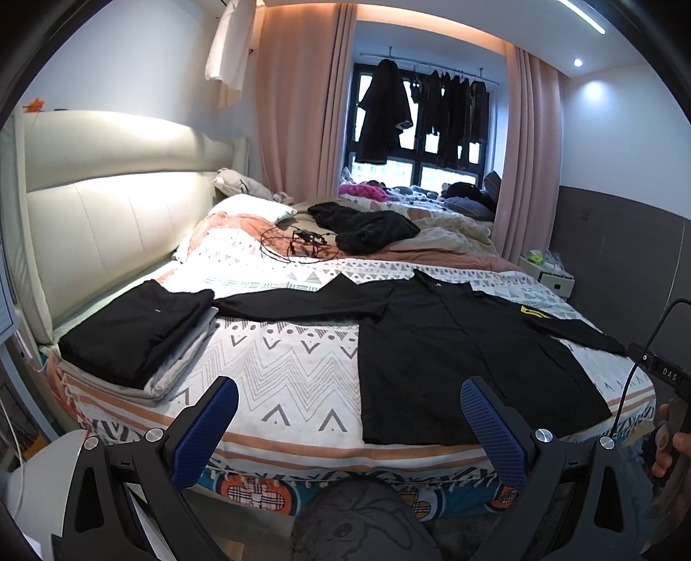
Using depth, how far is pixel x=195, y=196 from the crumpled black garment near x=367, y=225, in cm? Number only.
93.5
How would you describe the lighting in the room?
The room is brightly lit, with ceiling lights on and daylight coming through the window.
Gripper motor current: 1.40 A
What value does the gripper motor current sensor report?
1.40 A
What depth would a depth sensor at the camera report for pixel x=363, y=74, in cm? Number only.
209.9
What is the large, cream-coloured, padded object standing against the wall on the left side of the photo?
A headboard
Say the depth of the crumpled black garment near x=367, y=225. Answer in cm. Number only.
130.8
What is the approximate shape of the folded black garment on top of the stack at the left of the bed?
Roughly rectangular
